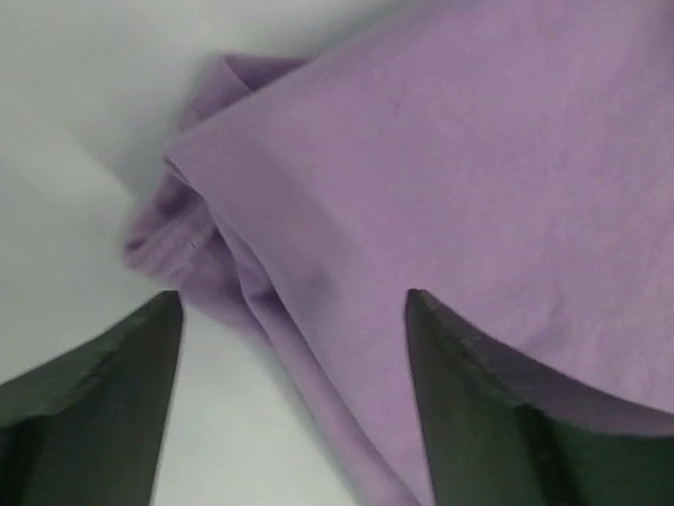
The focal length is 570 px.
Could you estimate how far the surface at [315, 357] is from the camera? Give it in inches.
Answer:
Along the camera's viewing axis, the surface at [315, 357] is 8.2 inches out.
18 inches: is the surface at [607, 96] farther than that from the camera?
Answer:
No.
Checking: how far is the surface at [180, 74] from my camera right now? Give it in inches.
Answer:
The depth of the surface at [180, 74] is 7.5 inches.
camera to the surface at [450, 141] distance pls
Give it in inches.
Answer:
Seen from the camera, the surface at [450, 141] lies at a depth of 8.2 inches.
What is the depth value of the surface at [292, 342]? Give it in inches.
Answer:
The distance between the camera and the surface at [292, 342] comes out to 8.2 inches.
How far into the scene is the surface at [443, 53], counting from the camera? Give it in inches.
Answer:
The distance between the lens and the surface at [443, 53] is 7.8 inches.
